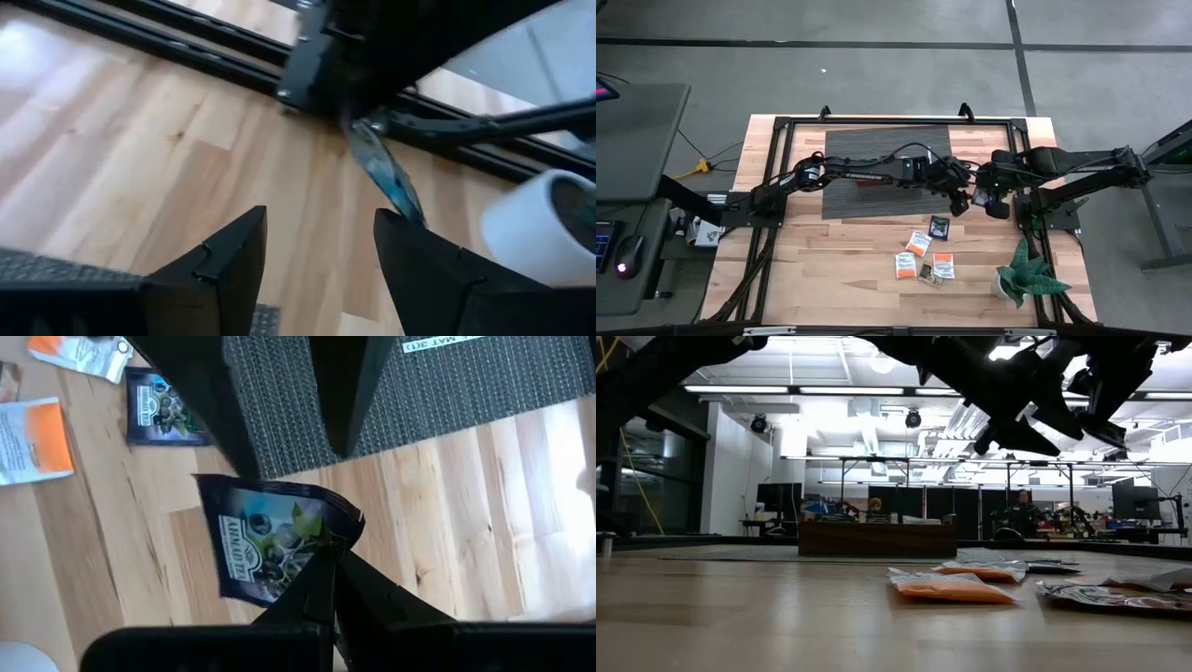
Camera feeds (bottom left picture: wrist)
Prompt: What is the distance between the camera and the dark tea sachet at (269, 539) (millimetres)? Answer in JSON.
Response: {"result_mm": 114}

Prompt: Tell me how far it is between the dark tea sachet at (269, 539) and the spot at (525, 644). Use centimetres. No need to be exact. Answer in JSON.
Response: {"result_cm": 9}

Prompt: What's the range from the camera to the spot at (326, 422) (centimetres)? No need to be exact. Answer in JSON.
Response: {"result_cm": 13}

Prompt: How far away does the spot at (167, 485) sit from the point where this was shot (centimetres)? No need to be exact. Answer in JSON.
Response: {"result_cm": 27}

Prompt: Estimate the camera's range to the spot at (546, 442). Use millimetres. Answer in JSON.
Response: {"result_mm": 307}

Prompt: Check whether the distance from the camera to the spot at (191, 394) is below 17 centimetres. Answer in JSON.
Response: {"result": true}

